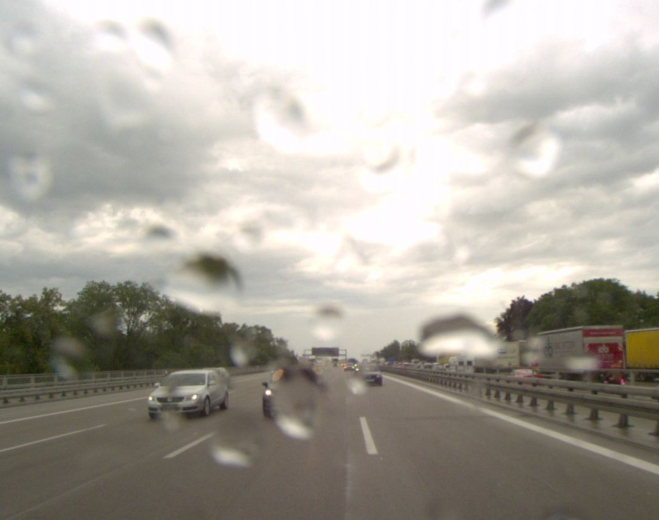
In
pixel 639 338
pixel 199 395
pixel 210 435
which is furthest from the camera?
pixel 639 338

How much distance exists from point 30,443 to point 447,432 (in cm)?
970

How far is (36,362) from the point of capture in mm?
69278

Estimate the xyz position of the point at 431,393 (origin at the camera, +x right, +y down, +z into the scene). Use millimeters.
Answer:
(4897, 6375, 24999)

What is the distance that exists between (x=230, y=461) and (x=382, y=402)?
40.6 ft

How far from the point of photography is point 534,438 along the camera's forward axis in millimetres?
10271

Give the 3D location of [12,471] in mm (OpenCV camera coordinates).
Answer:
(-5305, 3559, 8836)

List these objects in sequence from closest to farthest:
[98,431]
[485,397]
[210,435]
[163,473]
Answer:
[163,473] → [210,435] → [98,431] → [485,397]

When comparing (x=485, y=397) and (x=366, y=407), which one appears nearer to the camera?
(x=366, y=407)

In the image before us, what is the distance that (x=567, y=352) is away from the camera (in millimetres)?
35518

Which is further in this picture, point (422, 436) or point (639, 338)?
point (639, 338)

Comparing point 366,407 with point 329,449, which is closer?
point 329,449

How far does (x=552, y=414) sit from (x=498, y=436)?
3955 mm

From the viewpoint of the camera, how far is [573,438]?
32.8 feet

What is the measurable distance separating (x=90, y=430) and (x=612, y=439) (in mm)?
12943

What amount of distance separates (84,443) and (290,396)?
18.2 feet

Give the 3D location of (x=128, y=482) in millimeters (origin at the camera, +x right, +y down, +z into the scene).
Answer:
(-2939, 3259, 7620)

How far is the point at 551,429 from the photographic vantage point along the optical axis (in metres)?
11.7

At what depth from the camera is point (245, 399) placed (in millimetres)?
24771

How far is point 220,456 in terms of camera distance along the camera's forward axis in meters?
9.63

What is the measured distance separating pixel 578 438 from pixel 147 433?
10179mm

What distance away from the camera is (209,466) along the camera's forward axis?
28.3 ft

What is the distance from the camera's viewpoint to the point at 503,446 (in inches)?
374
